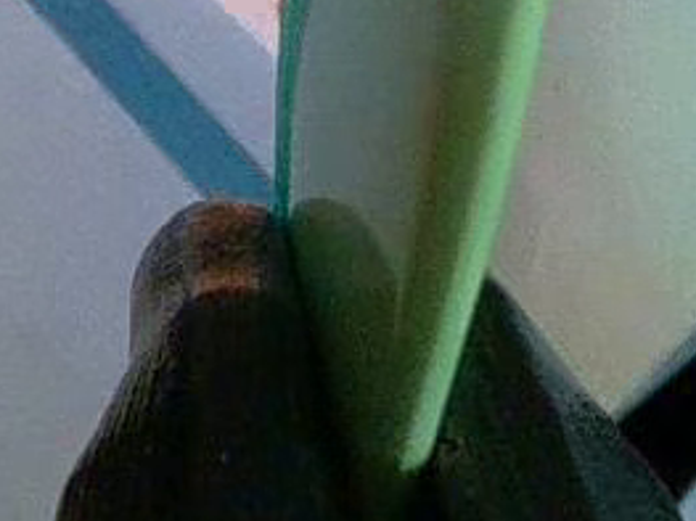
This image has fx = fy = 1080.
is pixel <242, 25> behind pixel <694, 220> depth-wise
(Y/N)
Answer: Y
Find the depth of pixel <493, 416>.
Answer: It's 66 millimeters away.
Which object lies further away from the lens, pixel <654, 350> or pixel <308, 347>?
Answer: Pixel <654, 350> is deeper.
